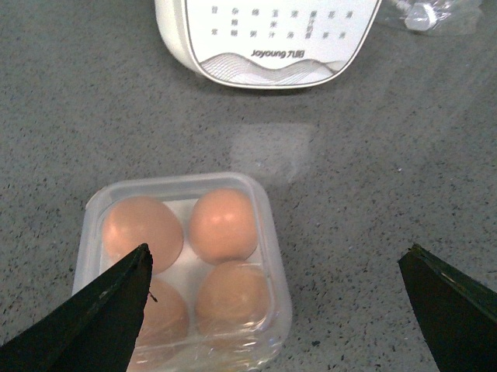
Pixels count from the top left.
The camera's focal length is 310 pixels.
lateral and vertical gripper move to the white kitchen appliance located at (276, 44): 1.5 cm to the right / 4.7 cm up.
left or right from the fingertips to the box located at (196, 354): Left.
fingertip-to-brown egg located at (138, 220) lateral offset: 6.4 cm to the left.
wrist-cam vertical offset from the gripper axis to the box located at (196, 354): 7.2 cm down.
axial distance tip to the brown egg located at (138, 220): 5.1 cm.
